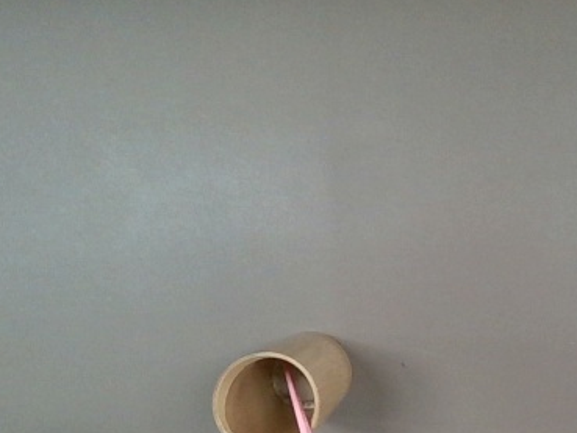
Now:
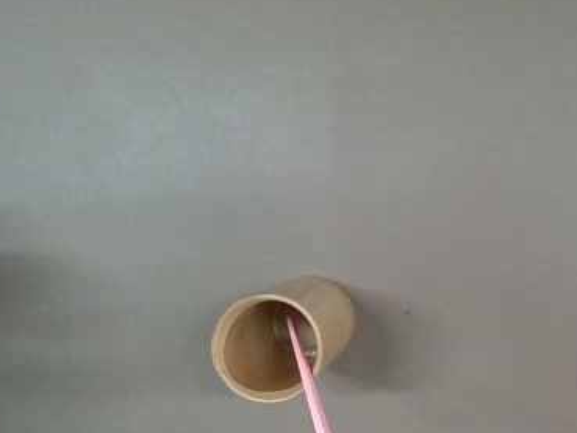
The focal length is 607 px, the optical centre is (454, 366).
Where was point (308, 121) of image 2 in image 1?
[303, 186]
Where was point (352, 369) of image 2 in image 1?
[350, 420]
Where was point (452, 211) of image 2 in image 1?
[442, 266]
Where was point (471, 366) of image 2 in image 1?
[466, 414]
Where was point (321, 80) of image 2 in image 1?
[314, 149]
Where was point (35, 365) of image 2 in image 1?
[42, 426]
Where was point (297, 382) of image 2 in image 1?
out of view
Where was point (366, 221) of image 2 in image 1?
[360, 278]
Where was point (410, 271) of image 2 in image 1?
[403, 324]
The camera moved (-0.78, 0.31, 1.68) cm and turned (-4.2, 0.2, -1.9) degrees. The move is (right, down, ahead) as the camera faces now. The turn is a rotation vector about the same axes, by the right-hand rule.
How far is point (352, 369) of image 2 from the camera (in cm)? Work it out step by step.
Match in image 1: (350, 420)
Lens distortion: small
Without the rotation = (350, 420) rotated by (4.2, -0.2, 1.9) degrees = (347, 372)
Parallax in x = 347 - 352 = -5 px, too small to triangulate
Depth ~ 56.3 cm
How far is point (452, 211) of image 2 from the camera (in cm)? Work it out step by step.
Match in image 1: (442, 266)
Lens distortion: small
Without the rotation = (442, 266) rotated by (4.2, -0.2, 1.9) degrees = (444, 219)
Parallax in x = 444 - 452 = -8 px, too small to triangulate
Depth ~ 52.4 cm
